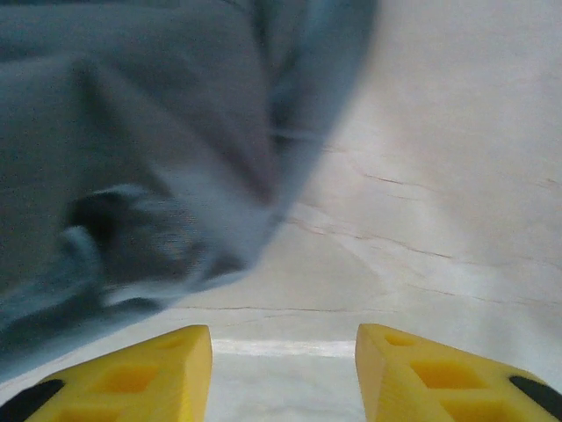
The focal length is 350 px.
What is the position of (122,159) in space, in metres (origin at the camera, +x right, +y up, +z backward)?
(-0.051, 0.017, -0.113)

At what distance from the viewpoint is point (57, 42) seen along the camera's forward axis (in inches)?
4.60

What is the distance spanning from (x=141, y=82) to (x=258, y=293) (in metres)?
0.099

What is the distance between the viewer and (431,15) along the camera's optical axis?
0.448 feet

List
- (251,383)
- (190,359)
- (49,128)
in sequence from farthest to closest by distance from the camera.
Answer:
(251,383)
(49,128)
(190,359)

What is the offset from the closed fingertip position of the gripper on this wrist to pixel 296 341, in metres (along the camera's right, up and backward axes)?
(0.007, -0.023, -0.061)

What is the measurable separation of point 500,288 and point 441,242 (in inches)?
1.09

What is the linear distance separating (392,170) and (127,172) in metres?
0.101

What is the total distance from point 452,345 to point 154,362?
0.118m

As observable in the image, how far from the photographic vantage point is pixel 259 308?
6.22 inches

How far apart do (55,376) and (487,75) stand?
0.164m

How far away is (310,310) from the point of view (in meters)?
0.152

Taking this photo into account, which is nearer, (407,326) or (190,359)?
(190,359)

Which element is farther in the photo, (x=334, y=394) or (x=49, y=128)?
(x=334, y=394)

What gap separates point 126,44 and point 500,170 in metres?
0.143

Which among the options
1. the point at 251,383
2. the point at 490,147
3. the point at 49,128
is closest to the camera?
the point at 49,128

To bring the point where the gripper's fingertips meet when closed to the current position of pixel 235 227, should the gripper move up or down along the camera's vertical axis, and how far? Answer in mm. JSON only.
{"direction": "up", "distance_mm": 29}

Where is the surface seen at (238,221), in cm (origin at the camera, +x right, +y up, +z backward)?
(-1.5, -0.3, -13.1)

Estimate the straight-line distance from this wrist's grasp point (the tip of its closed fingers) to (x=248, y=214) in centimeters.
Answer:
5.4

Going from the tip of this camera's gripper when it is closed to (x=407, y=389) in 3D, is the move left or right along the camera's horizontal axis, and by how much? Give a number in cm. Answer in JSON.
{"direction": "right", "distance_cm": 2.1}

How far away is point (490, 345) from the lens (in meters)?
0.133

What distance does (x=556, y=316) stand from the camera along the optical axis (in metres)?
0.127

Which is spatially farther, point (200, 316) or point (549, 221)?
point (200, 316)

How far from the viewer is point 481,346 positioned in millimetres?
134

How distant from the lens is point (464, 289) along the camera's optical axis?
135 mm

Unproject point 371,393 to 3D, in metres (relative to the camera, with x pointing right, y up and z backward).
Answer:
(0.022, -0.042, -0.079)

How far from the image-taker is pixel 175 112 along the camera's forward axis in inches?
4.63
